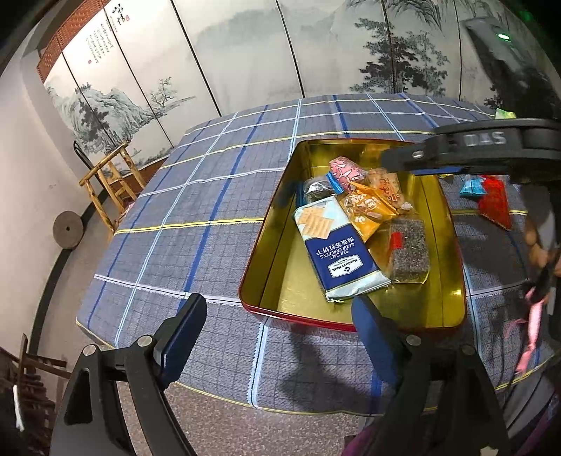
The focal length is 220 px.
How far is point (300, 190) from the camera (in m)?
0.276
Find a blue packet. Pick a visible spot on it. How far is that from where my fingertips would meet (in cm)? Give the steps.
Where the fingertips would meet: pixel (278, 295), depth ~ 13.1 cm
Blue packet: pixel (347, 271), depth ~ 18.2 cm
Ahead = object depth - fingertip depth = 18.2 - 13.1 = 5.1 cm
Right of the fingertips ~ 6.0 cm
Down from the fingertips ~ -0.6 cm
Straight-line distance = sqrt(ahead**2 + right**2 + down**2) = sqrt(5.1**2 + 6.0**2 + (-0.6)**2) = 7.9 cm
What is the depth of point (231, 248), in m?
0.258
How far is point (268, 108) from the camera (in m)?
0.561
